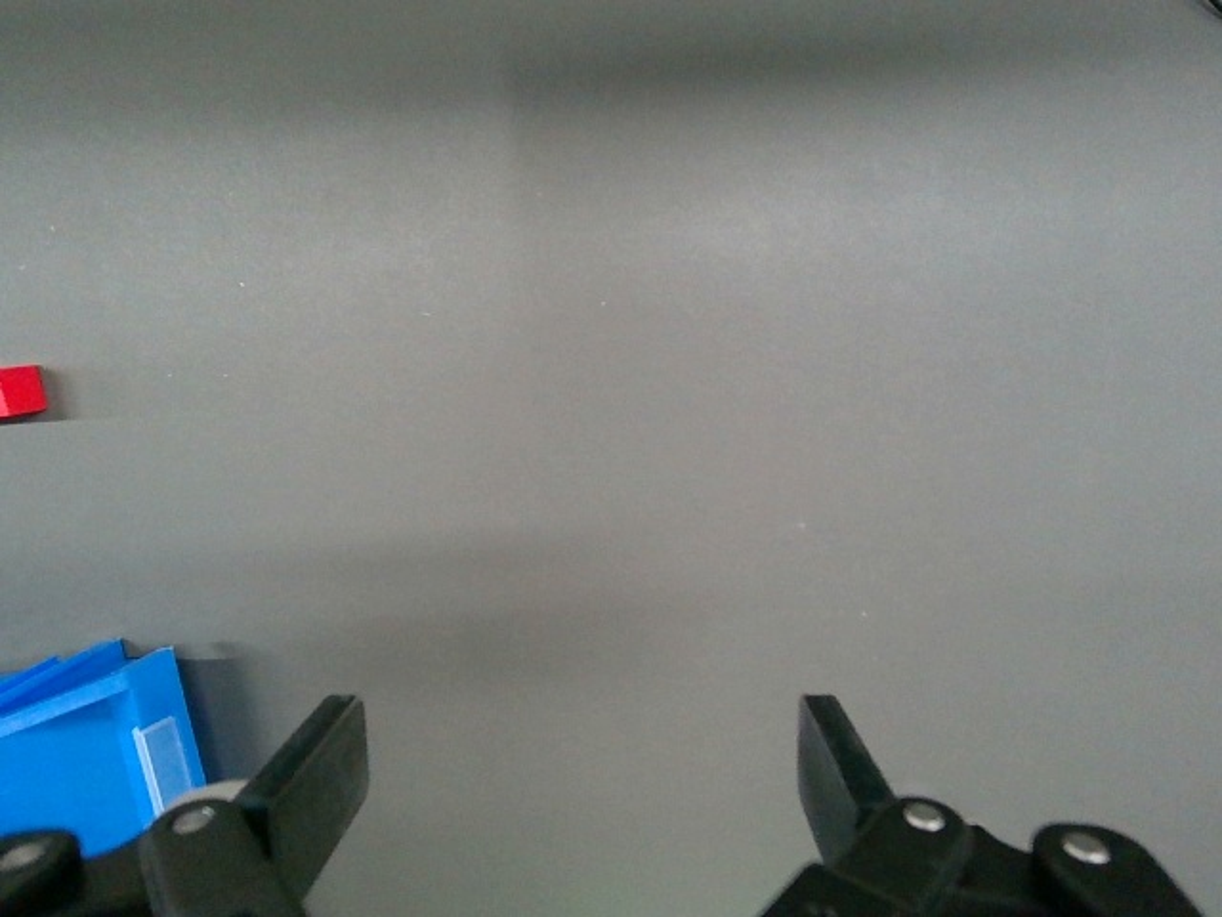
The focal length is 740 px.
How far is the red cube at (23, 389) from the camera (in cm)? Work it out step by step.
Actual size ≈ 3.9 cm
Edge pixels: (23, 365), (23, 415)
Size in the image = 415 − 365 = 50 px
Depth = focal length × actual size / size in the image = 740 × 3.9 / 50 = 57.7 cm
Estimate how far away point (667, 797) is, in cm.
60.9
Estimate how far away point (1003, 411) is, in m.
0.541
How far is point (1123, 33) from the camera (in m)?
0.495
